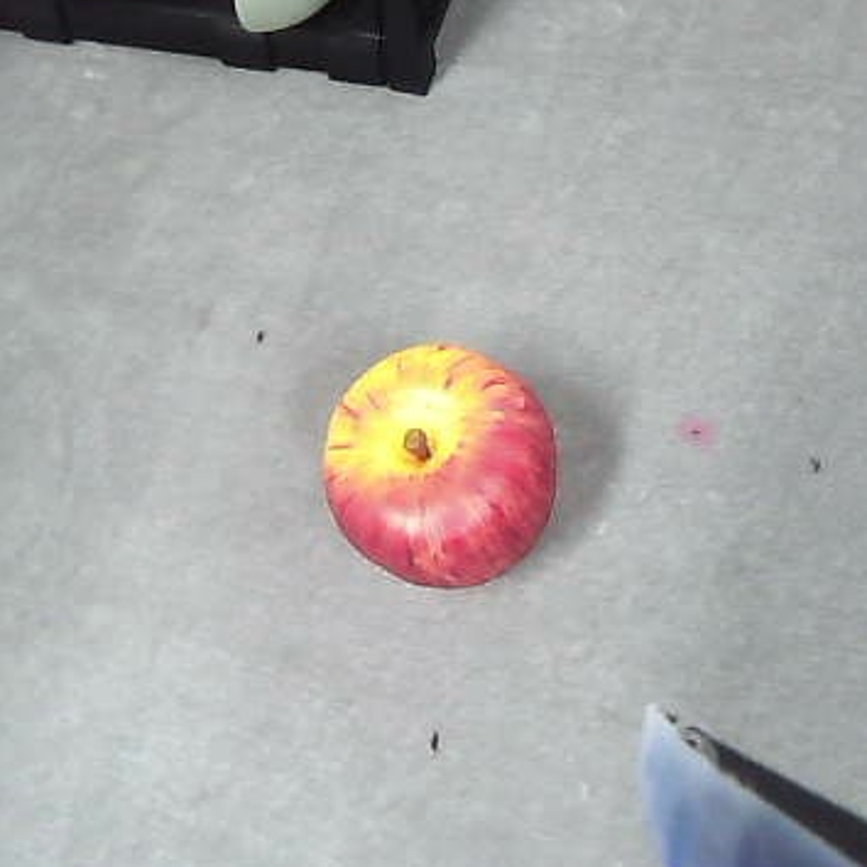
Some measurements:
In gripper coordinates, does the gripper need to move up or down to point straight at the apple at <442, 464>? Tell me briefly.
It's down in the gripper's frame.
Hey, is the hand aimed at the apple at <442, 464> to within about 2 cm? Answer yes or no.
No.
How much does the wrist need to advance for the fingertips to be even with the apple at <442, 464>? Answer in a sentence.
The approach depth from the fingertips to the apple at <442, 464> is about 0.189 m.
